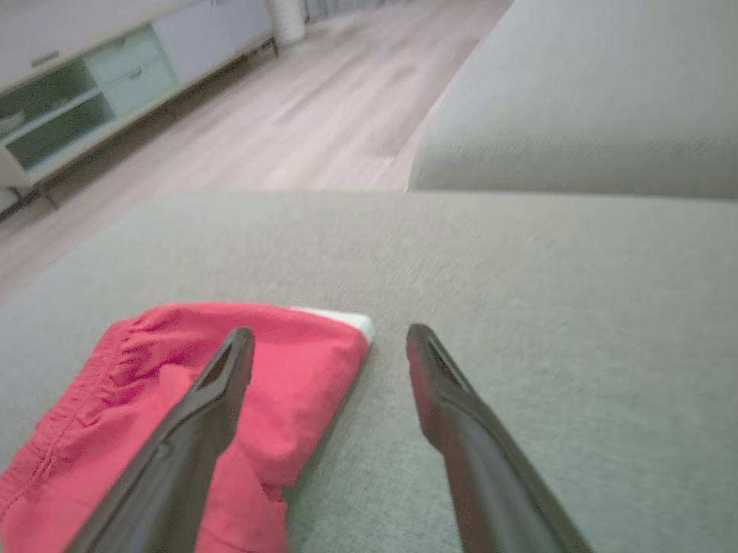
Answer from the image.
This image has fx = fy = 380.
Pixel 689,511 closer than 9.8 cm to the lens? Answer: no
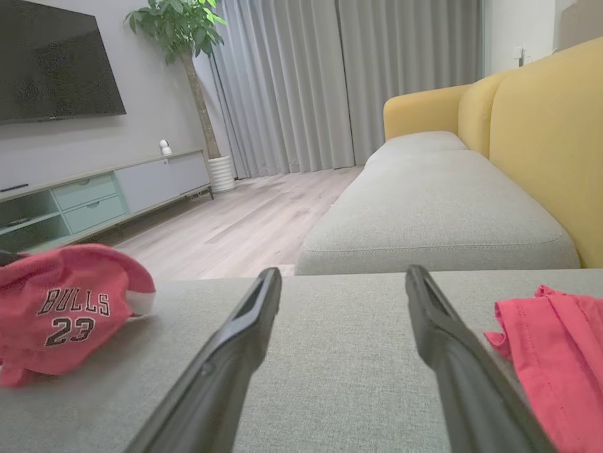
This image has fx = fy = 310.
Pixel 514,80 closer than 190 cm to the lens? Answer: yes
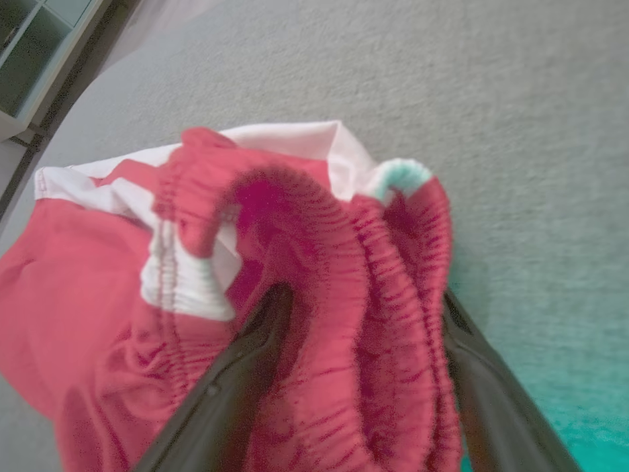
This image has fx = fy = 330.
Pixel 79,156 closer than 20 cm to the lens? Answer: no
